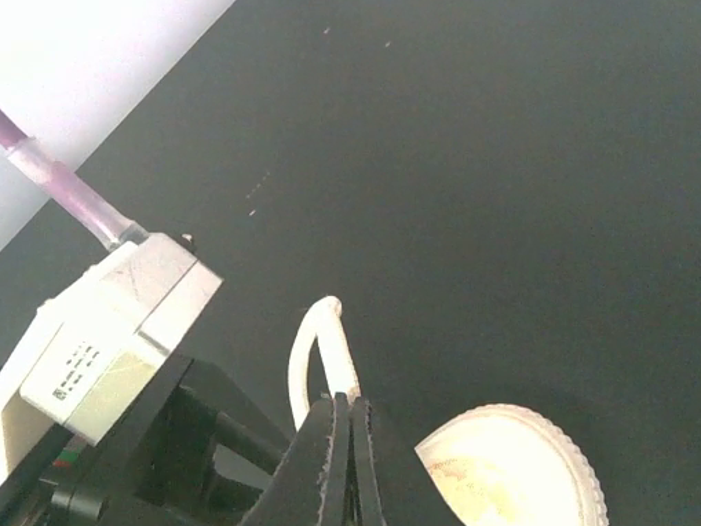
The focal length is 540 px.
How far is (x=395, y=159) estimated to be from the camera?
41.4 centimetres

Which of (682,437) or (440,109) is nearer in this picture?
(682,437)

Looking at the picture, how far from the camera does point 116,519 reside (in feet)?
0.452

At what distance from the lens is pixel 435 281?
0.346 metres

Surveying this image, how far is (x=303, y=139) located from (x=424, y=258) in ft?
0.582

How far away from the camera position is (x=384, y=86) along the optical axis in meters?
0.463

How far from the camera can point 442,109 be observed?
42.3cm

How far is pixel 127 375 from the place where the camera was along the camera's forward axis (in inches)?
5.28

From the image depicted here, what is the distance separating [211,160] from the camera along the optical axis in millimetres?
504

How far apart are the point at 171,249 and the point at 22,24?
1.925ft

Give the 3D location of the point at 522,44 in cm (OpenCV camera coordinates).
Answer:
(13.8, -17.5, 42.6)

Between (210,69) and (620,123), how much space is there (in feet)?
1.423

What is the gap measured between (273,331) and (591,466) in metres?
0.208

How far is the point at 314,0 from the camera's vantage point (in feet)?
1.928

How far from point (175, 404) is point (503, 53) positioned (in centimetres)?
37.4

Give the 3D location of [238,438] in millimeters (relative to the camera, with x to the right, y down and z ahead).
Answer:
(-39, 61, 188)

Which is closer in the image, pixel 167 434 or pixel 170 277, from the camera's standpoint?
pixel 170 277

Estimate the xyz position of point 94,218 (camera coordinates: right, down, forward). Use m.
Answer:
(-0.067, -0.012, 0.137)

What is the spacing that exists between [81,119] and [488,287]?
0.560 m

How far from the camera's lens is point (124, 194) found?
1.741 ft

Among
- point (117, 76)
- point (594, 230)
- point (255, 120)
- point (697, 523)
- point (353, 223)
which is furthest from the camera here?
point (117, 76)

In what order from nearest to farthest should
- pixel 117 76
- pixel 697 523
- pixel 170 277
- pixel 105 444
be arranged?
1. pixel 170 277
2. pixel 105 444
3. pixel 697 523
4. pixel 117 76

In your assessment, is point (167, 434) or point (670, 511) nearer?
point (167, 434)
